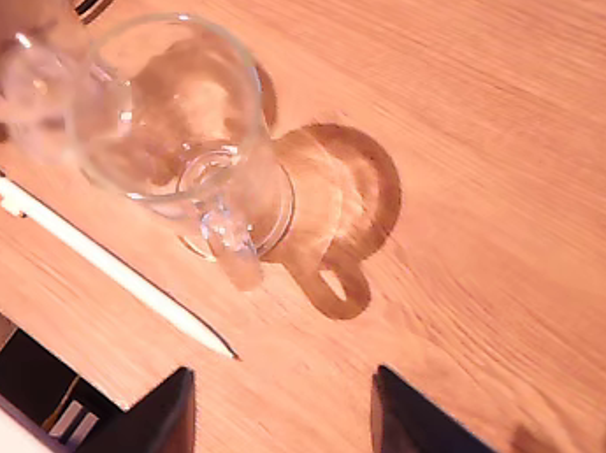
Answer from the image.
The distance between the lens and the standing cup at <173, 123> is 36.5 centimeters.
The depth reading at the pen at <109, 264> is 34.7 centimeters.
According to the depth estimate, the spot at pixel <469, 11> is 36.2 centimeters from the camera.
